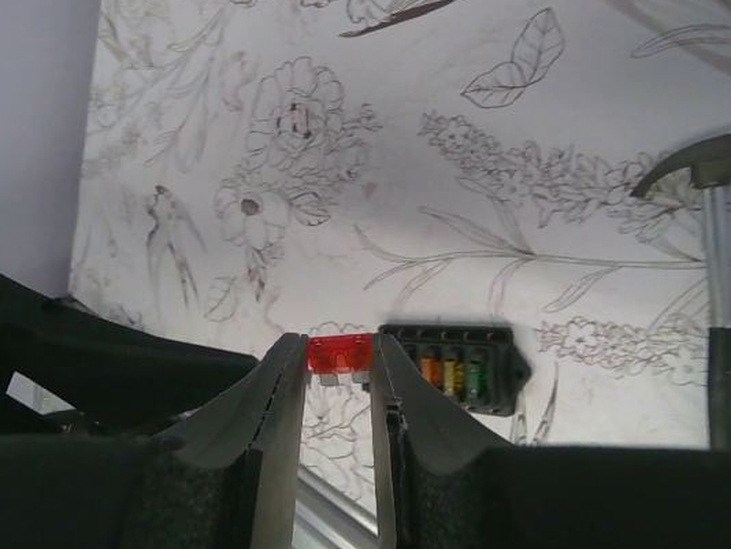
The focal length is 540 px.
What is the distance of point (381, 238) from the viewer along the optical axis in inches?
15.01

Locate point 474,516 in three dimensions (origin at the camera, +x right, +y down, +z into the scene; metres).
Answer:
(0.009, 0.020, 0.044)

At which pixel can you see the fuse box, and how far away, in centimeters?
(449, 360), 31.0 centimeters

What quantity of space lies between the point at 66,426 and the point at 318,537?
265mm

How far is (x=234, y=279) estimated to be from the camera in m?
0.48

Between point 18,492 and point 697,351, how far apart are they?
29.9cm

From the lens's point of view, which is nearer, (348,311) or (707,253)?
(707,253)

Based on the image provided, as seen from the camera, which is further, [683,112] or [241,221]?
[241,221]

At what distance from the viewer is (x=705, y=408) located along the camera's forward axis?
264mm

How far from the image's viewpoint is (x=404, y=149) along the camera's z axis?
369 mm

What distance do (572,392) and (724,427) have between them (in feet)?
0.24

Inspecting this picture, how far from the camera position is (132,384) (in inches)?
8.00

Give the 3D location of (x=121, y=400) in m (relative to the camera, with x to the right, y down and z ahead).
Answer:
(-0.098, 0.050, 0.209)

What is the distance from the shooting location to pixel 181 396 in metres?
0.21

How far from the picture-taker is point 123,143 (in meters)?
0.60

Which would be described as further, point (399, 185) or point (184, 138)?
point (184, 138)

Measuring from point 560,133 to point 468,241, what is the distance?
0.08 meters

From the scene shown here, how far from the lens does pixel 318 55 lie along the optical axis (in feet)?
1.36
